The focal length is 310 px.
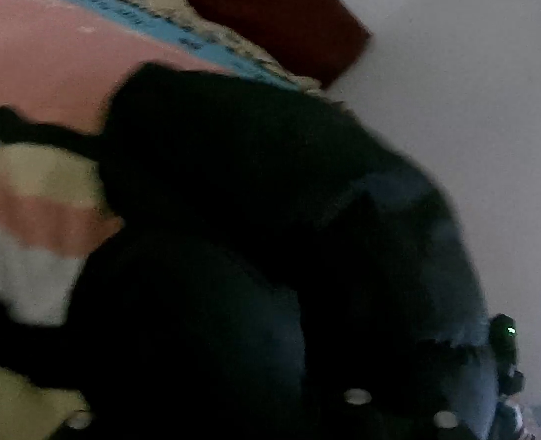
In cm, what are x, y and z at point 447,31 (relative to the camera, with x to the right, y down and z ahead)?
(92.3, -103.2, 118.6)

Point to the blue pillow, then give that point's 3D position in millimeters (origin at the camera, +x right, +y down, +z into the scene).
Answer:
(187, 33), at (-260, -616, 833)

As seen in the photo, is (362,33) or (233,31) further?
(362,33)

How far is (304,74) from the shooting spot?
1533 mm

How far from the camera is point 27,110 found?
19.8 centimetres

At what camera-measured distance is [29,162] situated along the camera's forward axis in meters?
0.171

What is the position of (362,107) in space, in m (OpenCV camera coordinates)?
(0.482, -0.606, 1.492)

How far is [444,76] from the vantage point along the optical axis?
1.167 meters

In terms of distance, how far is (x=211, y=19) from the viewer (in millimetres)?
1138

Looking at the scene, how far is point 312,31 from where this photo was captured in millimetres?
1358

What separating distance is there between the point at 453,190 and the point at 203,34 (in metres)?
1.096

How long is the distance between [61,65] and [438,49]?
1607 millimetres

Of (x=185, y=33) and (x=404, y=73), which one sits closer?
(x=185, y=33)

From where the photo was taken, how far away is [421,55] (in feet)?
4.204

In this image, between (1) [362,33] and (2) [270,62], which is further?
(1) [362,33]

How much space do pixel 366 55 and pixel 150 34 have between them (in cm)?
135.6

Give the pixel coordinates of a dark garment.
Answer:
(246, 224)

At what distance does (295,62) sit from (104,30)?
1180mm

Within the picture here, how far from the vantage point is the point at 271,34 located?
4.267 feet
